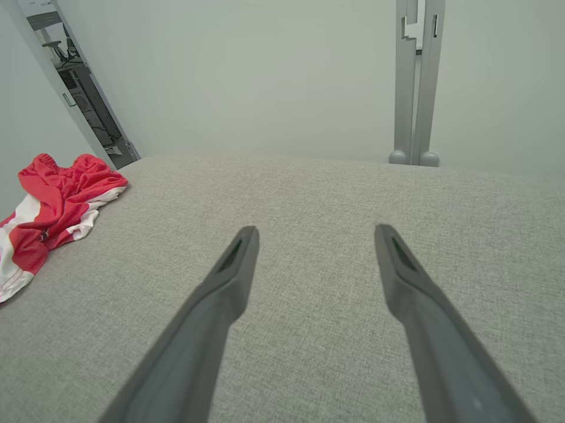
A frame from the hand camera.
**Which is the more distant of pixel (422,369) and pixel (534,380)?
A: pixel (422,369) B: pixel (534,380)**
B

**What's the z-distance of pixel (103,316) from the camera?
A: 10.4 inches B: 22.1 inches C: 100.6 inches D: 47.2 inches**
A

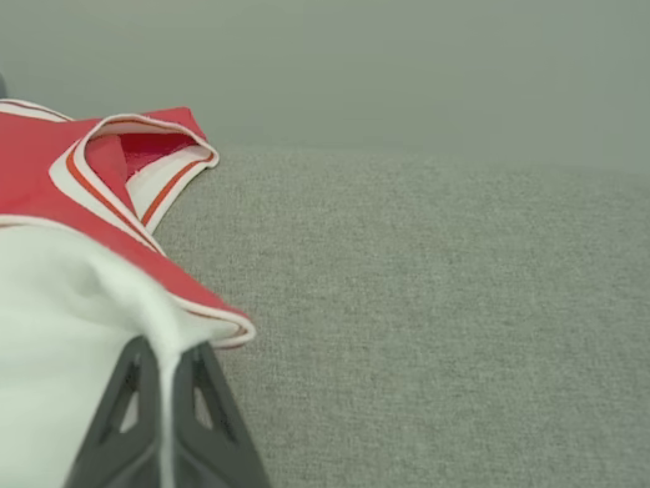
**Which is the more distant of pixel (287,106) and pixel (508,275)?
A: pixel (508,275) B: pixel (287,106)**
B

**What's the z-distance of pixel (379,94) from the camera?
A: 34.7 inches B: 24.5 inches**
B

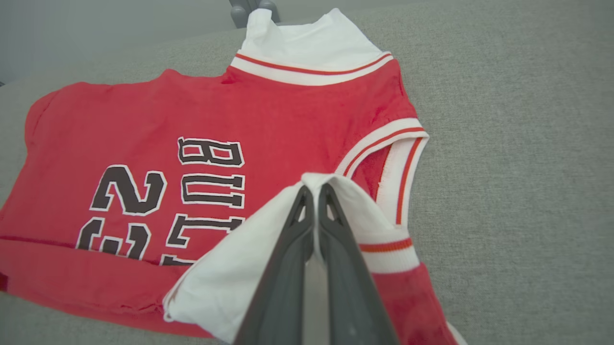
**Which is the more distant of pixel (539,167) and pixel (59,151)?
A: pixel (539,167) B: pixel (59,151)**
B

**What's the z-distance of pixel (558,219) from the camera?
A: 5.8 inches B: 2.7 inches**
A

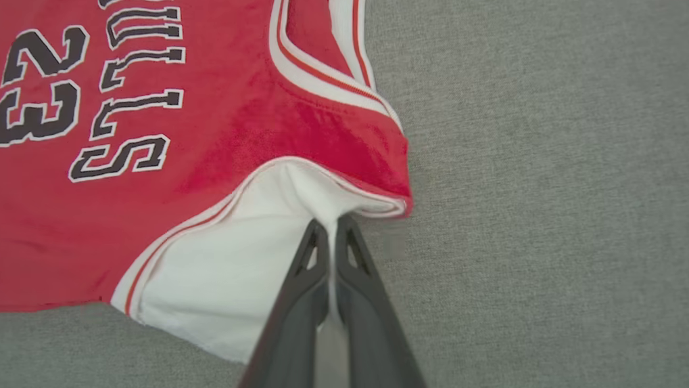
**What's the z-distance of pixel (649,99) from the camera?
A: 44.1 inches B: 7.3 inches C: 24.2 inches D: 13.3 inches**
B

